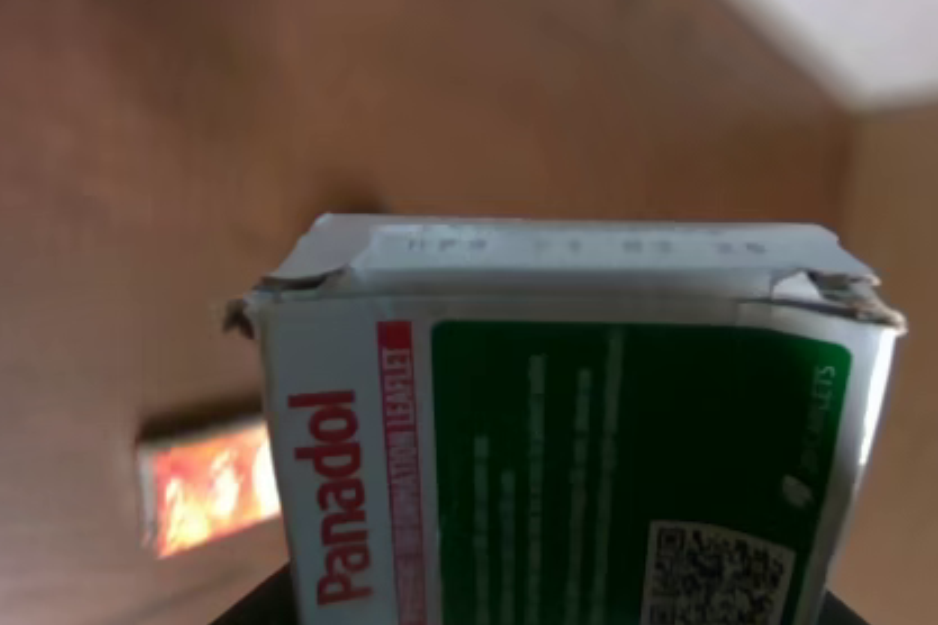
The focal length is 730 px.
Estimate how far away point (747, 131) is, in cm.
79.5
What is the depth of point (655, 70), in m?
0.662
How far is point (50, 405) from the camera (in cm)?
33.8
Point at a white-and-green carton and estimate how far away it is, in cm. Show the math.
Position in the image: (572, 394)
Opposite edges: (277, 466), (864, 466)
Apparent size = 864 − 277 = 587 px
Physical size ≈ 5.0 cm
Depth = focal length × physical size / apparent size = 730 × 5.0 / 587 = 6.2 cm
